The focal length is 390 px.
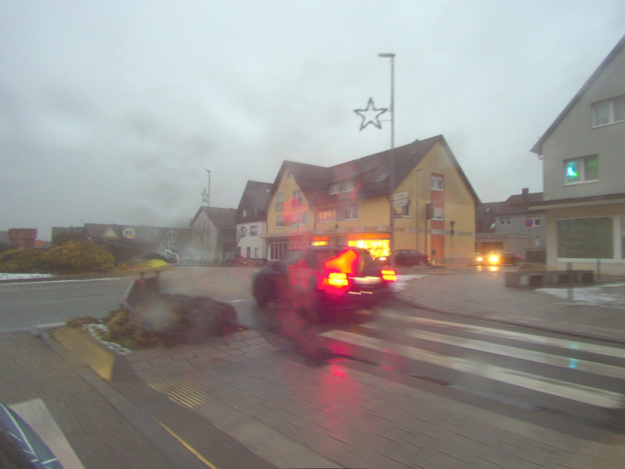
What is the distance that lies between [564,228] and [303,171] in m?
32.0

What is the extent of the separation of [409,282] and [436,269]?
21.5 metres

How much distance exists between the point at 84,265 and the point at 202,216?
58004mm

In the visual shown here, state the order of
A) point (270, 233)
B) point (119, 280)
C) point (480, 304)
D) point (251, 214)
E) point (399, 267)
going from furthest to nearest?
point (251, 214)
point (270, 233)
point (119, 280)
point (480, 304)
point (399, 267)

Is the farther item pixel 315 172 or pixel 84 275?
pixel 315 172

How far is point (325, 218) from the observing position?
138ft

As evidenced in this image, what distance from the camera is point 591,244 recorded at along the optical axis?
65.8 ft

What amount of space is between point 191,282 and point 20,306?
6.49 meters

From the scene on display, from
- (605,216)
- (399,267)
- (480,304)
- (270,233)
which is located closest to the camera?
(399,267)

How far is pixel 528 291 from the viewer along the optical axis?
35.2 feet

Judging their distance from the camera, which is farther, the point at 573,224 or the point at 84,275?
the point at 573,224

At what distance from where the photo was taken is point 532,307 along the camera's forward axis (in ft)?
28.3

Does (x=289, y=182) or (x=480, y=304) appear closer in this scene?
(x=480, y=304)

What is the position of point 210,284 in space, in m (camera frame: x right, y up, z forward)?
(-3.83, -1.83, 14.84)

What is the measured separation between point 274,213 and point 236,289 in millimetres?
38301

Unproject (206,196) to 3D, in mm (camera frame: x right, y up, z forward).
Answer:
(-9369, 3279, 34802)

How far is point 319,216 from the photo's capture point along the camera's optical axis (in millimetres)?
43014

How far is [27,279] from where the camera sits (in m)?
14.0

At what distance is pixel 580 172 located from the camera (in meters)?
20.9

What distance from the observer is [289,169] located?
155 feet

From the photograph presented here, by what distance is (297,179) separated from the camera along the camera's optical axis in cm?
4600

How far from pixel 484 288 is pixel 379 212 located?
2306cm

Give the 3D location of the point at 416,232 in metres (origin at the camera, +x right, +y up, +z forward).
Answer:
(9.38, 0.20, 34.76)
